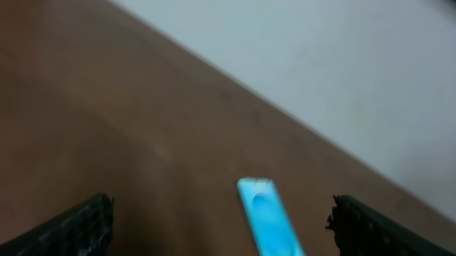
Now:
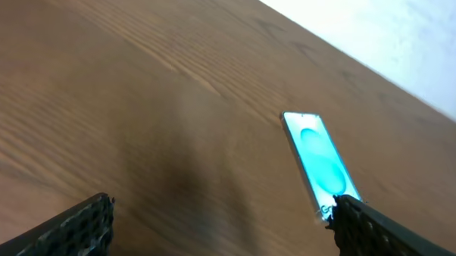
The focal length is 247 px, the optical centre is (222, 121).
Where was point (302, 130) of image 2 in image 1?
[255, 197]
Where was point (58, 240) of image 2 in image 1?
on the gripper
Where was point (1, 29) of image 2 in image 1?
out of view
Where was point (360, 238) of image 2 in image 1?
on the gripper
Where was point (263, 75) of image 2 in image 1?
[220, 143]
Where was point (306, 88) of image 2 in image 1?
[259, 155]
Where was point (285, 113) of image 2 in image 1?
[239, 181]
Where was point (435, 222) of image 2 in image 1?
out of view
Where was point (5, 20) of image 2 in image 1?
out of view
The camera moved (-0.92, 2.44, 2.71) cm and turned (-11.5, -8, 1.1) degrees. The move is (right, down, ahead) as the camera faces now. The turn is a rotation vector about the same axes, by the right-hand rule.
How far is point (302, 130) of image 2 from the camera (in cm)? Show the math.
Match in image 1: (255, 197)
Lens distortion: small
Corrected for the turn = (255, 197) rotated by (11.5, 8, -1.1) degrees = (290, 146)
Disparity in y = 146 - 130 = 16 px
Pixels from centre = 146 - 121 = 25 px
Depth = (focal length × move down - pixels from centre × move ahead) / disparity = (247 × 2.44 - 25 × 2.71) / 16 = (602.68 - 67.75) / 16 = 534.93 / 16 = 33.4 cm
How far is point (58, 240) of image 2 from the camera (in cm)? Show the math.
Match in image 1: it moves with the camera, so can't triangulate
Depth by eye ≈ 6.8 cm
